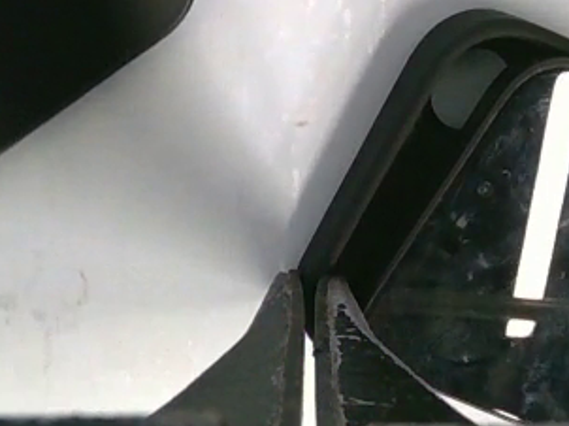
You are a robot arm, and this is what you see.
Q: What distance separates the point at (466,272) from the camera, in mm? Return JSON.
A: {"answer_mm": 140}
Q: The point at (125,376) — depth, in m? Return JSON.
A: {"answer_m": 0.153}
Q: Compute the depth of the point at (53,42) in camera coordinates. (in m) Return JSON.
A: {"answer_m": 0.118}
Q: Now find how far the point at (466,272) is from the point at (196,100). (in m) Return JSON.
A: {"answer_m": 0.060}
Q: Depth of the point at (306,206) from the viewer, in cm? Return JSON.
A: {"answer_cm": 14.5}
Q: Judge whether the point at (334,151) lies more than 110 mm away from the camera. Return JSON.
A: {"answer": true}
